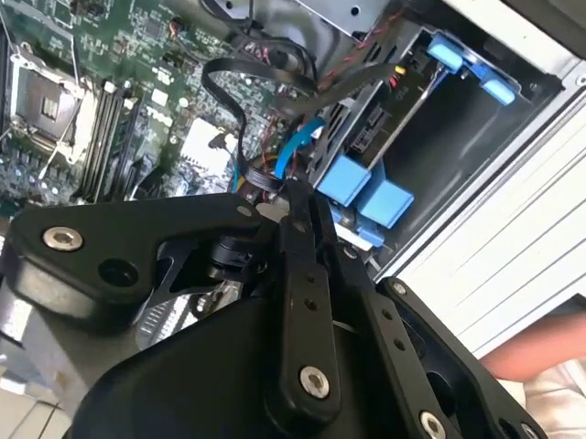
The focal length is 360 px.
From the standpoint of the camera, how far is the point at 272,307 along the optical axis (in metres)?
0.09

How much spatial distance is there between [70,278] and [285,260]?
0.164ft

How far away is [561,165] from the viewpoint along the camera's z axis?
339mm

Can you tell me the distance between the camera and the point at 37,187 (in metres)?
0.41

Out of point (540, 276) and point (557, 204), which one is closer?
point (557, 204)

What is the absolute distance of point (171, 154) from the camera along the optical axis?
0.37 metres

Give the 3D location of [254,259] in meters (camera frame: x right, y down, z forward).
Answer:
(-0.012, 0.013, 0.111)

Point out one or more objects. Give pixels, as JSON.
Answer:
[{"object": "black cable", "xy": [222, 96]}]

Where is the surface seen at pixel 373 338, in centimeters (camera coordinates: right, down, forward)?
(1.9, 2.8, 8.4)

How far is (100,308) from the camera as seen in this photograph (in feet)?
0.21

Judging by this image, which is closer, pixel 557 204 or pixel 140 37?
pixel 140 37

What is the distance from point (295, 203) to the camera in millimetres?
136

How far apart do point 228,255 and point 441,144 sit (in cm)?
19.5

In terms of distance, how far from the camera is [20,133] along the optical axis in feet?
1.24

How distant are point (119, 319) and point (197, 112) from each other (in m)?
0.30

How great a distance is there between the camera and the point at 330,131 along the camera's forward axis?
0.844ft

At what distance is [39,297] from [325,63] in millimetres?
297

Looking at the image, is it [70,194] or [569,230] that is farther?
[70,194]
